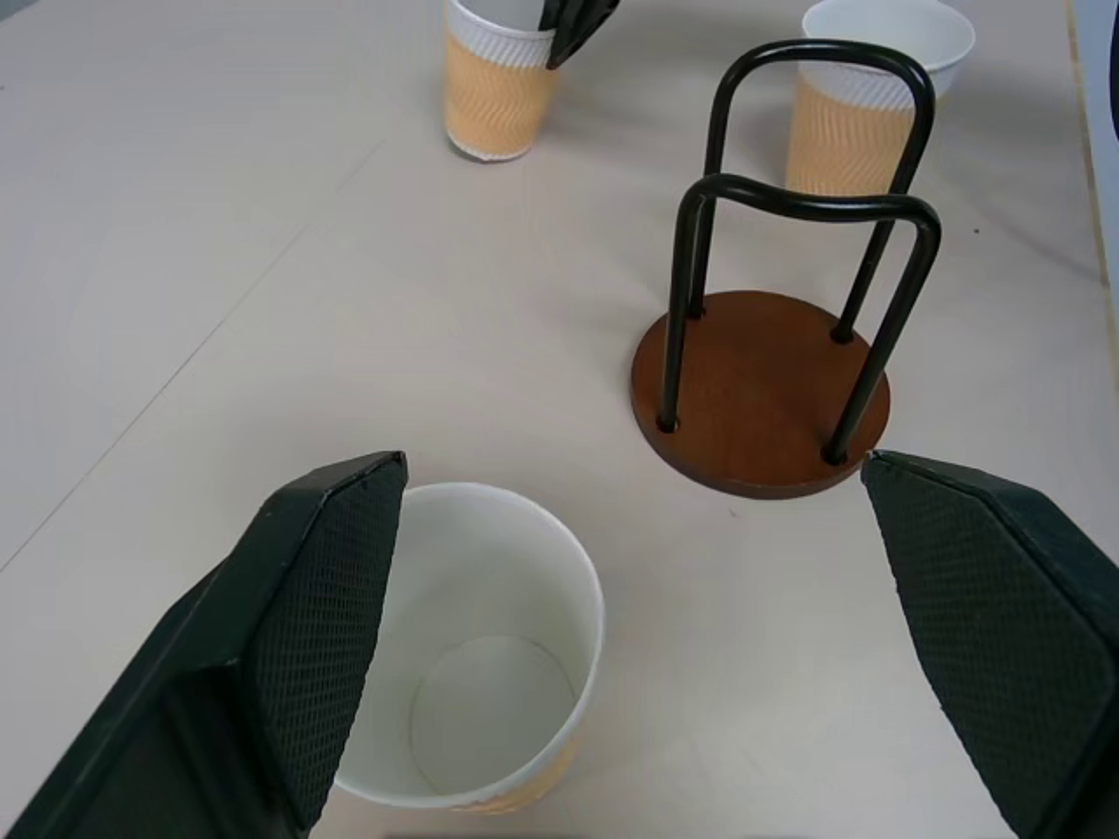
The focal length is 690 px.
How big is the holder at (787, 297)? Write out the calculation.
Physical size: about 15.7 cm
Opposite edges: (729, 492), (864, 44)
Size in pixels = sqrt((864 - 729)^2 + (492 - 44)^2) = 468 px
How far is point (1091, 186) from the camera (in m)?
0.359
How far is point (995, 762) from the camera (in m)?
0.073
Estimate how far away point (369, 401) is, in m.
0.299
